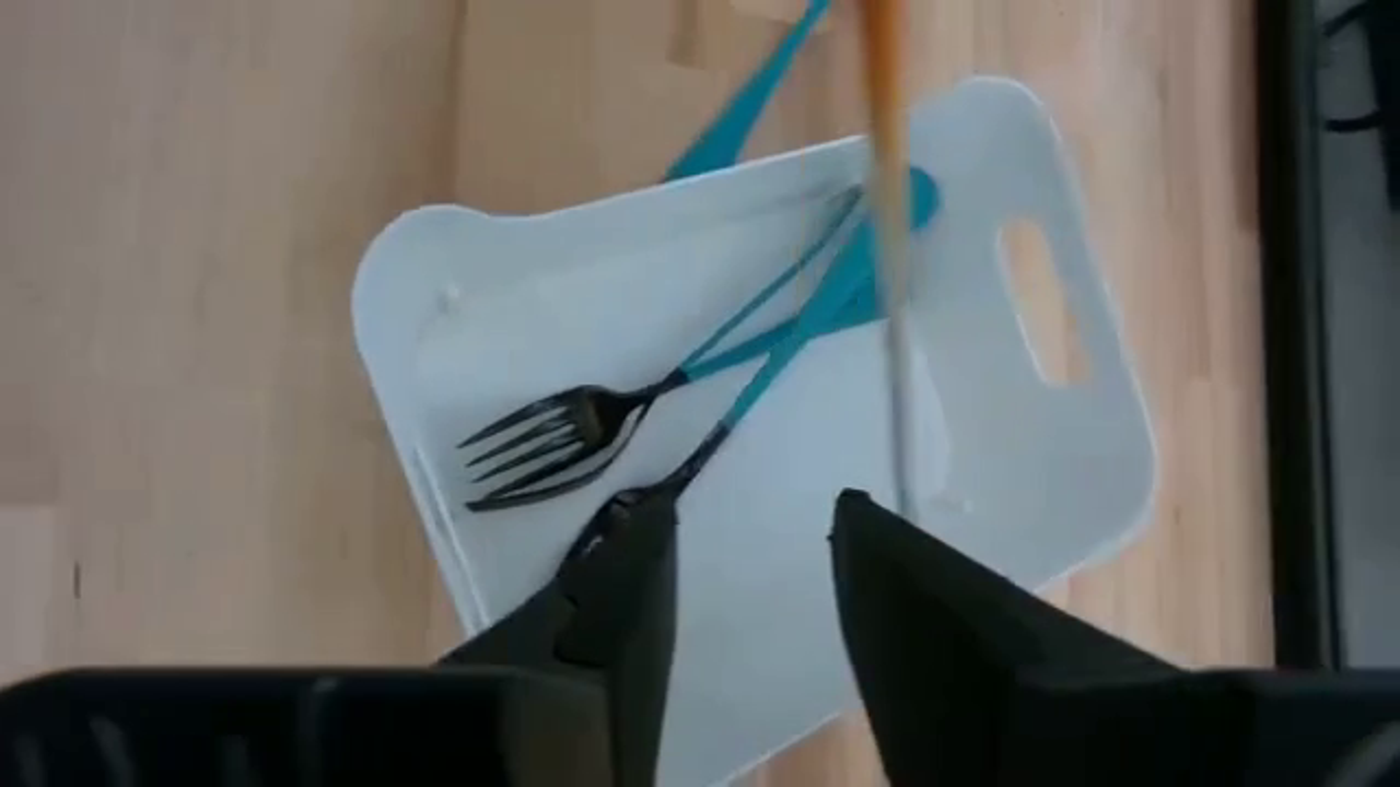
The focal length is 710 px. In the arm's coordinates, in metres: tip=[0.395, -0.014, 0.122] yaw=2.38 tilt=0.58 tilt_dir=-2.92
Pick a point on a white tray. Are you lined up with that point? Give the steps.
White tray: at (512, 307)
Going straight down, the gripper lands at: (597, 497)
Gap right in the image ~ -0.028 m
Gap up in the image ~ 0.059 m
Image right, in the arm's axes = (cos(yaw), sin(yaw)) = (cos(2.38), sin(2.38)) = (-0.724, 0.690)
Image up, in the arm's axes = (-sin(yaw), cos(yaw)) = (-0.690, -0.724)
Move = gap right * image right + gap up * image up = -0.028 * (-0.724, 0.690) + 0.059 * (-0.690, -0.724) = (-0.020, -0.062) m
Goal = tip + move = (0.395, -0.014) + (-0.020, -0.062) = (0.375, -0.076) m
Length of the move = sqrt((-0.020)**2 + (-0.062)**2) = 0.065 m
Lined up (within 0.02 m)? 0.065 >= 0.02, so no
